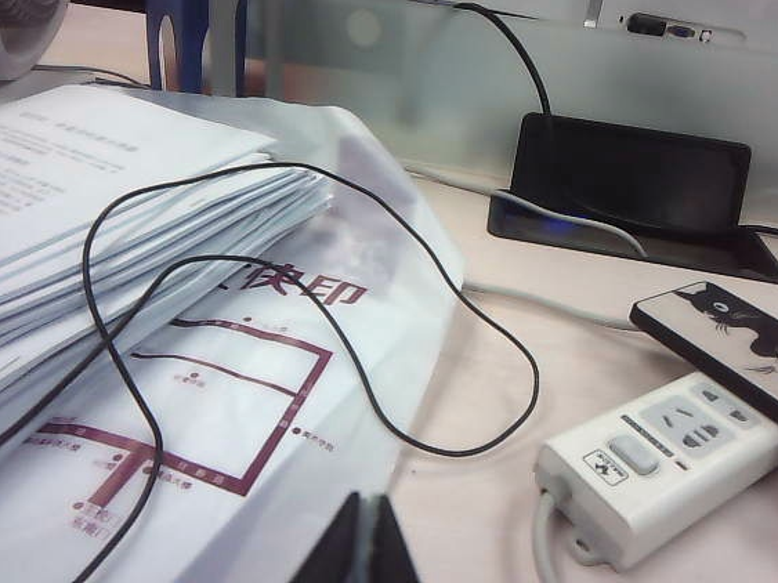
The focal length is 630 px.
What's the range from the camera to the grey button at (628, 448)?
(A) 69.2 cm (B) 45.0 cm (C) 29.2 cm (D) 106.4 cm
C
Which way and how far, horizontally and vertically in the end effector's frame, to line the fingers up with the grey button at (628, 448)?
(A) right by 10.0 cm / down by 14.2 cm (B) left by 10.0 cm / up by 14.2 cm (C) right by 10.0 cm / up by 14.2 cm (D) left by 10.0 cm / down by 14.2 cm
A
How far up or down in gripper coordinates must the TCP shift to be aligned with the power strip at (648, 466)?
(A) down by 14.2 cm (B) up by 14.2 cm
A
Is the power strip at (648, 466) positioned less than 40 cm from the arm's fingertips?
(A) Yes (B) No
A
